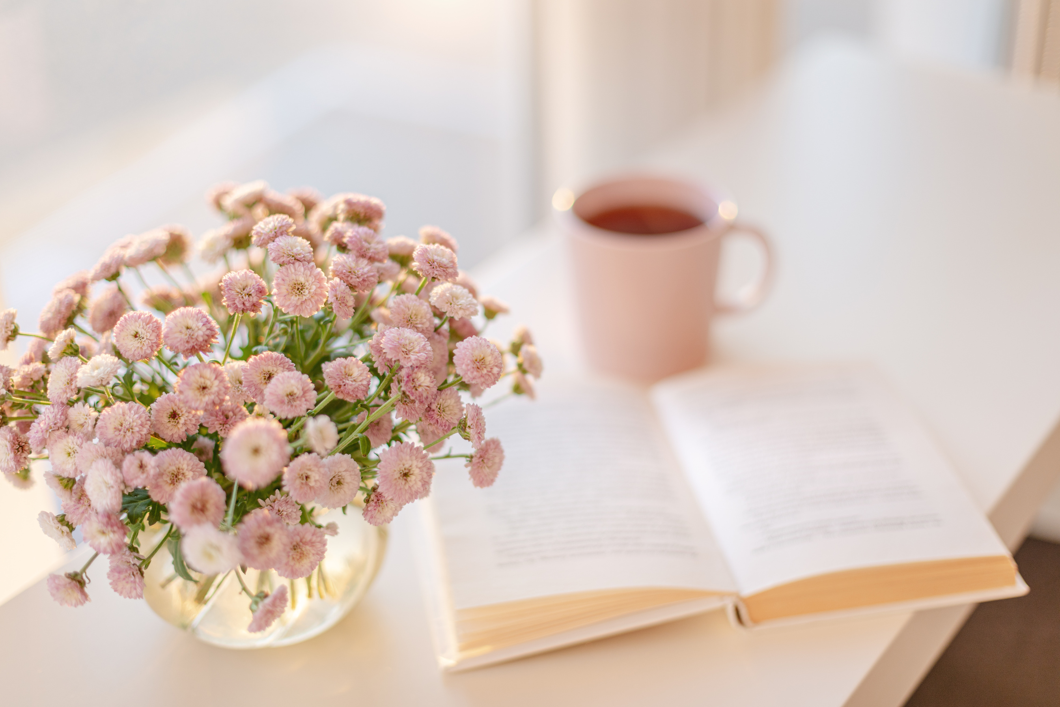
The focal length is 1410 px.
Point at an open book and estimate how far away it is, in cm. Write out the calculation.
Location: (700, 511)
Edge pixels: (424, 536), (963, 490)
Apparent size = √((963 - 424)² + (536 - 490)²) = 541 px
Physical size ≈ 23.7 cm
Distance = focal length · physical size / apparent size = 1410 · 23.7 / 541 = 61.8 cm
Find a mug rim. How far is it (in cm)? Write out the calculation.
Location: (655, 240)
Edge pixels: (553, 214), (734, 218)
Apparent size = √((734 - 553)² + (218 - 214)²) = 181 px
Physical size ≈ 9.0 cm
Distance = focal length · physical size / apparent size = 1410 · 9.0 / 181 = 70.1 cm
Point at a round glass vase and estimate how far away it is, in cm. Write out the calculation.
Location: (307, 595)
Edge pixels: (155, 612), (377, 567)
Apparent size = √((377 - 155)² + (612 - 567)²) = 227 px
Physical size ≈ 9.1 cm
Distance = focal length · physical size / apparent size = 1410 · 9.1 / 227 = 56.5 cm
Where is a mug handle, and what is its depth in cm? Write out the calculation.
Location: (756, 284)
Edge pixels: (743, 312), (756, 228)
Apparent size = √((756 - 743)² + (312 - 228)²) = 85 px
Physical size ≈ 4.4 cm
Distance = focal length · physical size / apparent size = 1410 · 4.4 / 85 = 73.0 cm
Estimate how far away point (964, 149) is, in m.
0.919
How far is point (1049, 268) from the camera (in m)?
0.796
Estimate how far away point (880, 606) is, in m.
0.597
